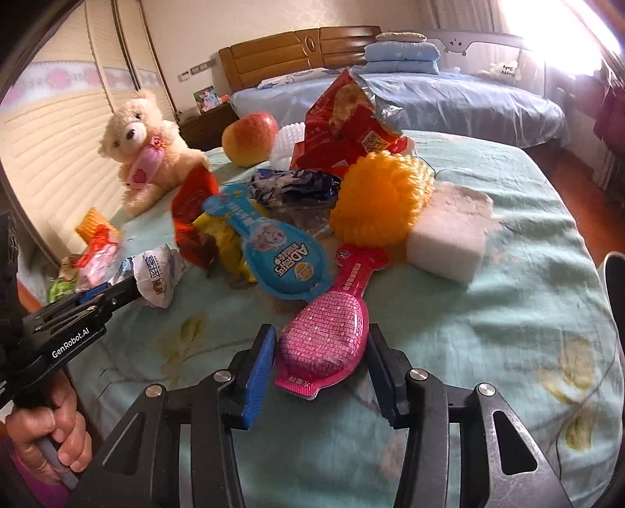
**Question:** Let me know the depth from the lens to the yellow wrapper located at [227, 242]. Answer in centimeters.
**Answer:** approximately 15.1 cm

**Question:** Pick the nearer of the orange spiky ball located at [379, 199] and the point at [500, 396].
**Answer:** the point at [500, 396]

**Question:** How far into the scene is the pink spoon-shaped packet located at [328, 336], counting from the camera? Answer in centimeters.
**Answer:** approximately 10.7 cm

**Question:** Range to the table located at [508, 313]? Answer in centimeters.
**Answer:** approximately 11.3 cm

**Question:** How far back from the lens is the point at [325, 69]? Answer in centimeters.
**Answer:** approximately 158.2 cm

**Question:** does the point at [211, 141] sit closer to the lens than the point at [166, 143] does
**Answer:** no

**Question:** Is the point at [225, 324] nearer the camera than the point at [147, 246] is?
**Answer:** yes

